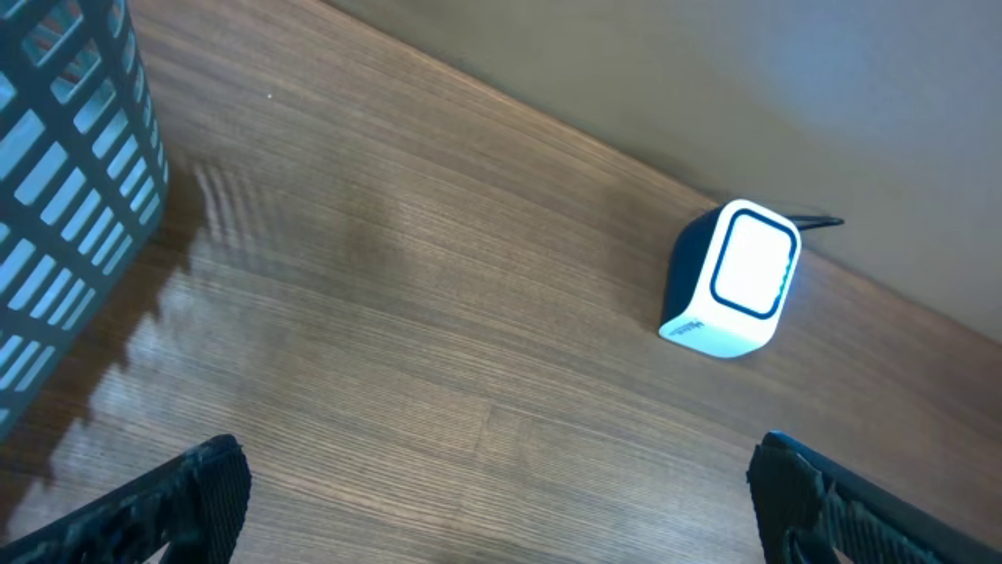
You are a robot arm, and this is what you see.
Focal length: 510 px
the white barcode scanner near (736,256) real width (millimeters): 101
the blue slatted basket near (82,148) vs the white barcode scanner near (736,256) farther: white barcode scanner
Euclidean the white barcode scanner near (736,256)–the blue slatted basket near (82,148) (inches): 17.1
